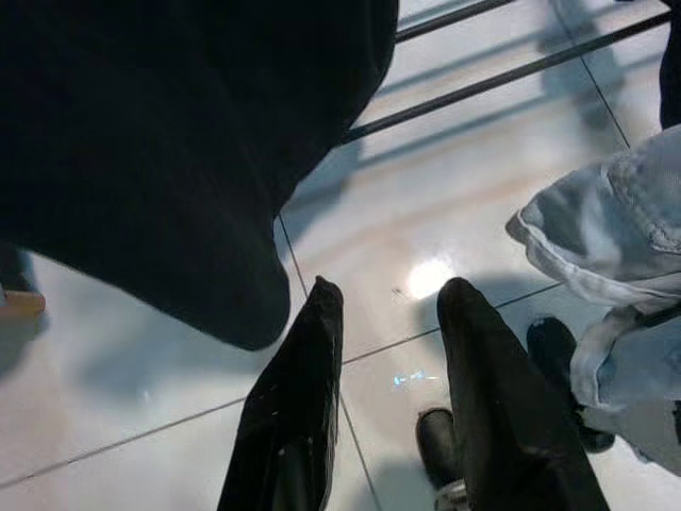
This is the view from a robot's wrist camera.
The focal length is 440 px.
Answer this for the image: pixel (437,79) closer to the camera than pixel (327,301)?
Options: No | Yes
-> No
Would pixel (421,89) be farther from the viewpoint than pixel (142,418)?
Options: Yes | No
-> Yes
Can you tell how far pixel (305,353) is from the camera?
Options: 75 millimeters | 18 millimeters | 154 millimeters | 37 millimeters
-> 75 millimeters
the depth at pixel (441,247)?
Options: 680 millimeters | 2236 millimeters | 375 millimeters | 1233 millimeters
-> 680 millimeters
1000 millimeters: is pixel (402,392) farther than that from the camera?
Options: Yes | No
-> No
